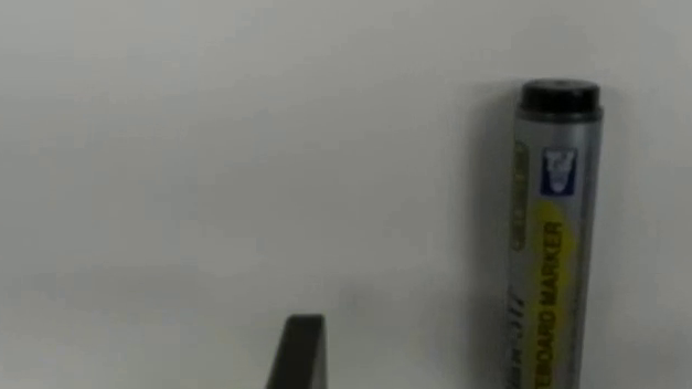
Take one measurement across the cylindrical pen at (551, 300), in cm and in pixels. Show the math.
Real size: about 1.8 cm
Edges: (506, 299), (585, 302)
Apparent size = sqrt((585 - 506)^2 + (302 - 299)^2) = 79 px
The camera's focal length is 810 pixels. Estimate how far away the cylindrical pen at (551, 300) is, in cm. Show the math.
Depth = focal length * real size / apparent size = 810 * 1.8 / 79 = 18.5 cm
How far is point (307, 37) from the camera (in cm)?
18.0
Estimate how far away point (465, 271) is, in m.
0.200
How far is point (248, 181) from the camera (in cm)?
19.1
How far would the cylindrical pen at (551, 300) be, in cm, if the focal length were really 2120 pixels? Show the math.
Depth = focal length * real size / apparent size = 2120 * 1.8 / 79 = 48.3 cm
